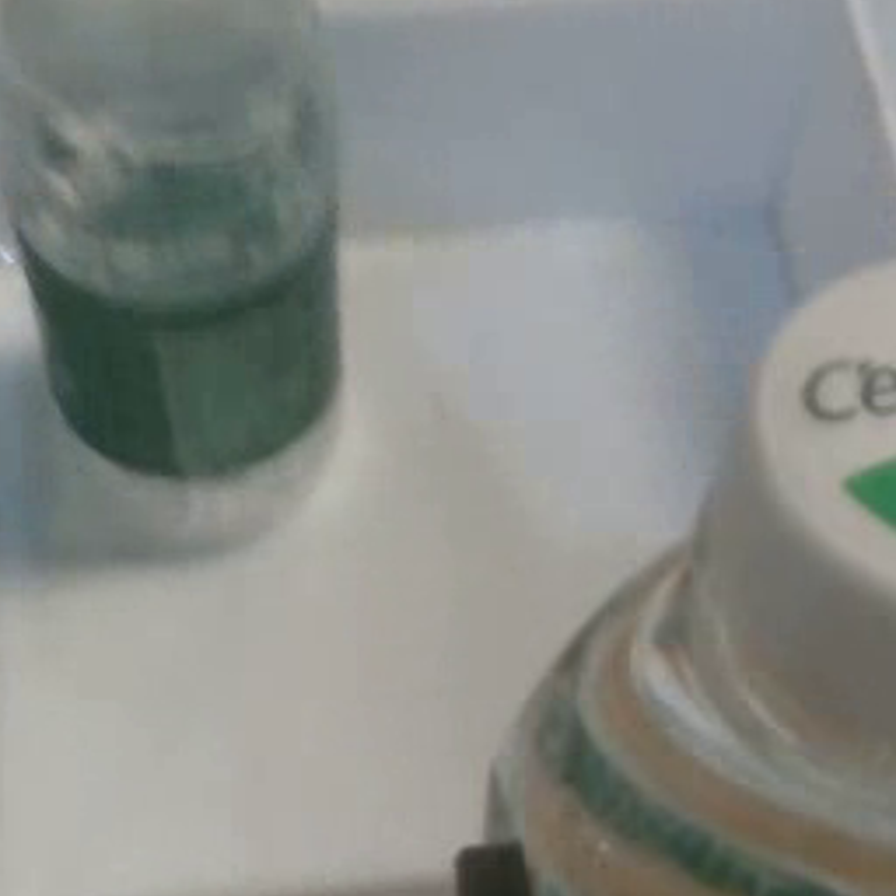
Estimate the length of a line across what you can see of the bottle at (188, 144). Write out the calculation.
Physical size ~ 5.8 cm
Opposite edges: (3, 153), (335, 137)
Size in pixels = sqrt((335 - 3)**2 + (153 - 137)**2) = 332 px
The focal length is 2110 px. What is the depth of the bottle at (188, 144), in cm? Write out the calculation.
Distance from the camera = focal length * physical size / size in pixels = 2110 * 5.8 / 332 = 36.9 cm
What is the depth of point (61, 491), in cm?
46.7
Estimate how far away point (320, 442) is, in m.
0.45
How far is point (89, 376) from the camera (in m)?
0.40
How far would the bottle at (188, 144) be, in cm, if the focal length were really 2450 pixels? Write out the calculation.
Distance from the camera = focal length * physical size / size in pixels = 2450 * 5.8 / 332 = 42.8 cm
